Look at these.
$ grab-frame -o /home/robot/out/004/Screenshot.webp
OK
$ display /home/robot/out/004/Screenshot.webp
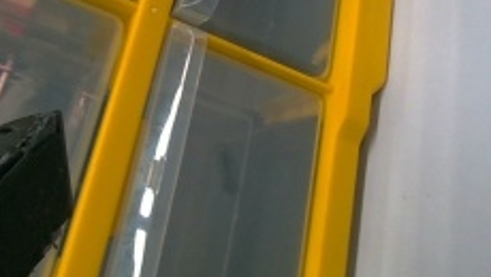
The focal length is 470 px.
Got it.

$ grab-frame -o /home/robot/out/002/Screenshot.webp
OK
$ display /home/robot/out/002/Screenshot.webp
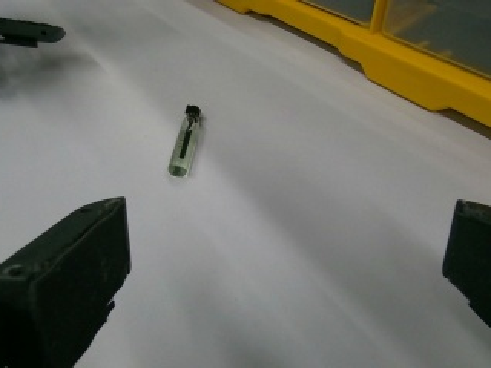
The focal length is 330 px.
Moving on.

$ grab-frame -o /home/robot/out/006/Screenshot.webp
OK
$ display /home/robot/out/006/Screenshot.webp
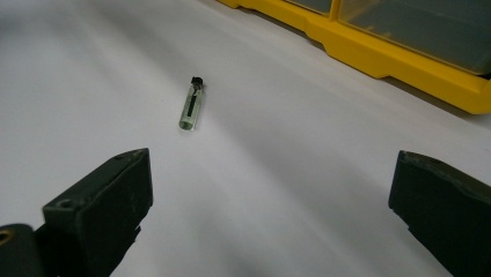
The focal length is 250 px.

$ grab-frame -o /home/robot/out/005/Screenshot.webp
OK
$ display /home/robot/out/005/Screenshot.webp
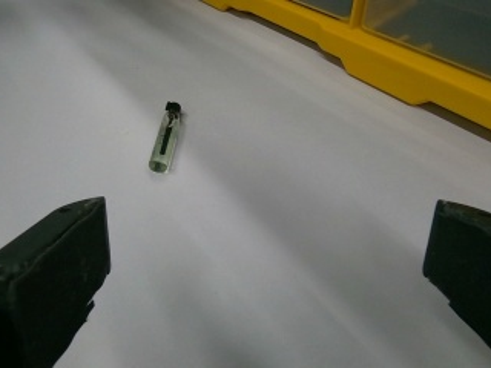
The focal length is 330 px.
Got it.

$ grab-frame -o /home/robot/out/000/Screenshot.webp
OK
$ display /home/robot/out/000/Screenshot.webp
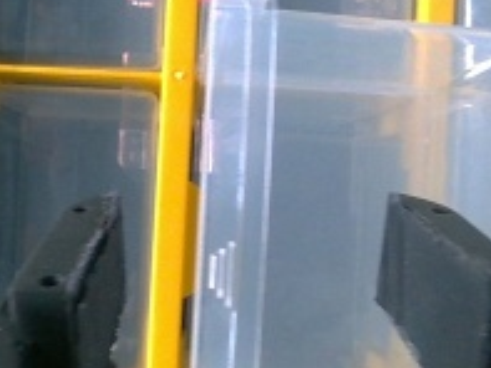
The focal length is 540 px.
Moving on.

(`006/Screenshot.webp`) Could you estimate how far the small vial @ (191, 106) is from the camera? 19.2 centimetres or so.
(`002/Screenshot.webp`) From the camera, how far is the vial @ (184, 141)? Looks like 19.3 centimetres.
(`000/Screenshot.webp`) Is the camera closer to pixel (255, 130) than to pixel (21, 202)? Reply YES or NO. YES
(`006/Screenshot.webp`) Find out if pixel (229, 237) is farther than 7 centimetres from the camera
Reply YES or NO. YES
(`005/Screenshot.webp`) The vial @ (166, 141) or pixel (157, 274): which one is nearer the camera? That's pixel (157, 274).
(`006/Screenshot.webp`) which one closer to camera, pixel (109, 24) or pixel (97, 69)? Should be pixel (97, 69).
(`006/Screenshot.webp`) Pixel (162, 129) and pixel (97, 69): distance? Looks like 12.2 centimetres.
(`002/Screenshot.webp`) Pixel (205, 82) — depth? Depth: 24.0 centimetres.
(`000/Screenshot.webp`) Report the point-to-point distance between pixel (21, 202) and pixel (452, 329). 17.7 centimetres
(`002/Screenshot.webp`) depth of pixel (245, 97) 22.3 centimetres.
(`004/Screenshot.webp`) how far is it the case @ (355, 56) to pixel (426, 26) Approximately 3.5 centimetres.
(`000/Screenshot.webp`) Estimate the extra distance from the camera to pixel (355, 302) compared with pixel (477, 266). By about 11.5 centimetres.
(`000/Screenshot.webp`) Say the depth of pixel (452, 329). Roughly 8.5 centimetres from the viewpoint.
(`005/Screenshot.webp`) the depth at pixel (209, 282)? Around 14.2 centimetres.
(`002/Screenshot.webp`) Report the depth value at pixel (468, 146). I'd say 17.8 centimetres.
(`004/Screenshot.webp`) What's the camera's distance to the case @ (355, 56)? I'd estimate 21.4 centimetres.
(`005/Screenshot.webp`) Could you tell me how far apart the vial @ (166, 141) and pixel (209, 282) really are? Around 8.7 centimetres.
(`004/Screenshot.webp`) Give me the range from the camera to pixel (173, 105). About 16.7 centimetres.
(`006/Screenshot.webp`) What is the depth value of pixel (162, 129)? It's 18.9 centimetres away.
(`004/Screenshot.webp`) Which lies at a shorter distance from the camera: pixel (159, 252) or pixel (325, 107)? Pixel (159, 252) is closest.
